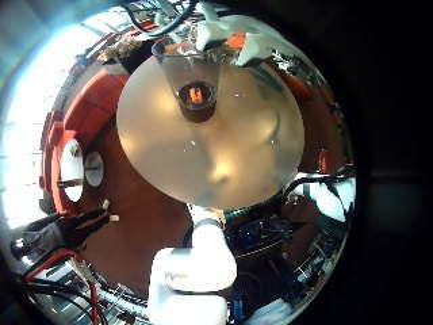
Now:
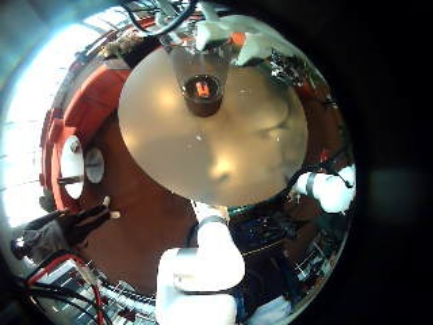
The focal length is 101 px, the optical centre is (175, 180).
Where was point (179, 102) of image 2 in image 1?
[174, 107]
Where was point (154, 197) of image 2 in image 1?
[153, 200]
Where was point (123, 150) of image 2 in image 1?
[122, 155]
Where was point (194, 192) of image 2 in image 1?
[189, 196]
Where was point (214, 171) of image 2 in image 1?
[209, 174]
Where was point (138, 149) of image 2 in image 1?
[136, 153]
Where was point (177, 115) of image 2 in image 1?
[173, 120]
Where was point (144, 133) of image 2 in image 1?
[141, 138]
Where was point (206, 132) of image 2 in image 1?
[201, 136]
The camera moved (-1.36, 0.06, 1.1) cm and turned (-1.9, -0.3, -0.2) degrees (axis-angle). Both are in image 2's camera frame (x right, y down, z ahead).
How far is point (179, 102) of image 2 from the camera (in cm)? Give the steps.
Same point in image 1: (174, 107)
Lens distortion: too large to triangulate
Depth ≈ 31.3 cm
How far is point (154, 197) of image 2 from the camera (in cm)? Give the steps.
Same point in image 1: (153, 200)
Lens distortion: small
Without the rotation = (153, 200) rotated by (1.9, 0.3, 0.2) degrees = (154, 196)
Disparity in y = 196 - 197 = -1 px, too small to triangulate
Depth ≈ 126.8 cm
